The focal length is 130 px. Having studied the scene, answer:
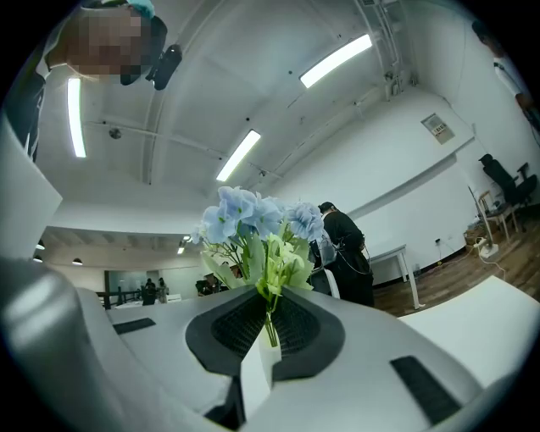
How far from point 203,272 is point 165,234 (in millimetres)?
3883

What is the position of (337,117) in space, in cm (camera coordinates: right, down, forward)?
(130.3, -191.8, 194.6)

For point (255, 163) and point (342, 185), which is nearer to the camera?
point (342, 185)

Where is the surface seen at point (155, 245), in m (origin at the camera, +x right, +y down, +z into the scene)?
(-5.333, 1.333, 4.699)

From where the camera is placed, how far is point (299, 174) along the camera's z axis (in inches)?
114.62

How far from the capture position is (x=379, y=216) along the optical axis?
1790 mm

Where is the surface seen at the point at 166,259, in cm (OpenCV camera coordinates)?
(-481.9, 200.8, 481.7)

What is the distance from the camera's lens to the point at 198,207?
312.3cm

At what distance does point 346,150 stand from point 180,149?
3.280 m

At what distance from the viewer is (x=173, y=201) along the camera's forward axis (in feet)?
8.888

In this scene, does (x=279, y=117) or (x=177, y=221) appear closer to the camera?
(x=279, y=117)

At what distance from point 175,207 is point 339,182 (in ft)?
12.094

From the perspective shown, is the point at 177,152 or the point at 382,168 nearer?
the point at 382,168

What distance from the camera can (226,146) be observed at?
7.931 ft

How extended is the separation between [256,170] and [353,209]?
2382 millimetres

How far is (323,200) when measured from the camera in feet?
8.193

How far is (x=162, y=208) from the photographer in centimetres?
245.9

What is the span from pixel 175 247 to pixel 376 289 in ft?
24.399

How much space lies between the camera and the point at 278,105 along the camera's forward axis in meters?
1.831

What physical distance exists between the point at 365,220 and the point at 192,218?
3731 mm

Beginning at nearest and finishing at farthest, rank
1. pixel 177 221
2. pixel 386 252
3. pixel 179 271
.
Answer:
pixel 386 252
pixel 177 221
pixel 179 271

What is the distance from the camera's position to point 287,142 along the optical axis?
2.558 metres

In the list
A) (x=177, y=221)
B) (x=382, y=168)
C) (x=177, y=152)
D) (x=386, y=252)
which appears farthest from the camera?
(x=177, y=221)
